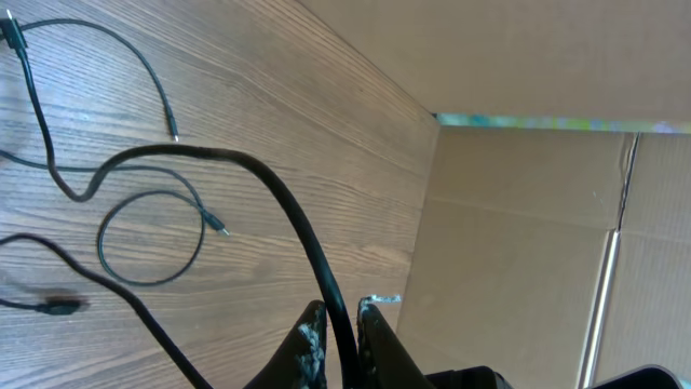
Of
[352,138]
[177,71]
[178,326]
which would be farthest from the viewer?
[352,138]

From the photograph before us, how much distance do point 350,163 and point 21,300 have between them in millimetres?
521

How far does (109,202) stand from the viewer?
392 mm

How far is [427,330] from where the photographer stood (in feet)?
3.06

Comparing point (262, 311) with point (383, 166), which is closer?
point (262, 311)

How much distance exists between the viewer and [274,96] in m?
0.54

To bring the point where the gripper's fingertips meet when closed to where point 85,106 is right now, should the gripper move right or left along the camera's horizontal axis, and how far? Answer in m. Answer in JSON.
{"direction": "left", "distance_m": 0.271}

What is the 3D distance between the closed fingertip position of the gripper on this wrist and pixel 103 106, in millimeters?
402

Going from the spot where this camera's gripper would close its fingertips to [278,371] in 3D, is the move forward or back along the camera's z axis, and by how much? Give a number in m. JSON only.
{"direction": "back", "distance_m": 0.036}

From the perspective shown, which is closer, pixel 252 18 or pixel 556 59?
pixel 252 18

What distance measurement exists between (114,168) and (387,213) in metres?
0.59

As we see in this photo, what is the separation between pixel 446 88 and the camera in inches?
29.82

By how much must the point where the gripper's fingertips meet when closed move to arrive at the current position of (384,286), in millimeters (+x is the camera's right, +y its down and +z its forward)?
(98, 199, 795)

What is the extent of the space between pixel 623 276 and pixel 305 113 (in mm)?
707

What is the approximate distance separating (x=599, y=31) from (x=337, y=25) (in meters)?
0.39

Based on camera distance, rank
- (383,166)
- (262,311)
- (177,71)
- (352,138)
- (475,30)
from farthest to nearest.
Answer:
(383,166)
(352,138)
(262,311)
(475,30)
(177,71)

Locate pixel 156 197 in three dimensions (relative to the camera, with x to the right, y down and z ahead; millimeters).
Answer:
(-234, 3, 429)

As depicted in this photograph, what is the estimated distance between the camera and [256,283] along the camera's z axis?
569 mm

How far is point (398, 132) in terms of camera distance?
83.4 cm

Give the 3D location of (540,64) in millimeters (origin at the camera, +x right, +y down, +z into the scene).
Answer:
(317, -214, 569)

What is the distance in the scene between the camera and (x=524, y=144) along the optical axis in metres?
0.86

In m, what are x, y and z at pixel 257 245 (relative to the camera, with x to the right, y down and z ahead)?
(-0.142, 0.081, 0.560)

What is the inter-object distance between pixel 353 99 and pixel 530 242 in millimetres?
527

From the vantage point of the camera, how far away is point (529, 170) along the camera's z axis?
84.3cm

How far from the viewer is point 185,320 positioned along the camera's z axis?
0.48m

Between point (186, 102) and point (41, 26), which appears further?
point (186, 102)

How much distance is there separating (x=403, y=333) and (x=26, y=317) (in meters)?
0.83
